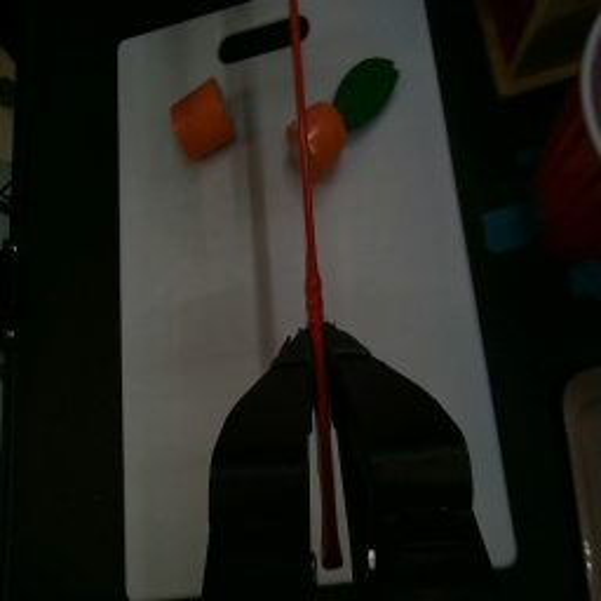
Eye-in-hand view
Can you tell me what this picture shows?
A black gripper holds a thin red stick-like object over a white cutting board with orange toy-like pieces and a green leaf shape on it.

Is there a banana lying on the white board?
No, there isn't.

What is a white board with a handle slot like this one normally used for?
It is normally used for cutting and chopping food on.

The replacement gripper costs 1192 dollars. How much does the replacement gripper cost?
The replacement gripper costs 1192 dollars.

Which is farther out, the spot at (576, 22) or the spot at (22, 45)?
the spot at (22, 45)

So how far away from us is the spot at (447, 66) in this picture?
29.4 cm

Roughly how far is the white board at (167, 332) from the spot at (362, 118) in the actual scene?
19.3 cm

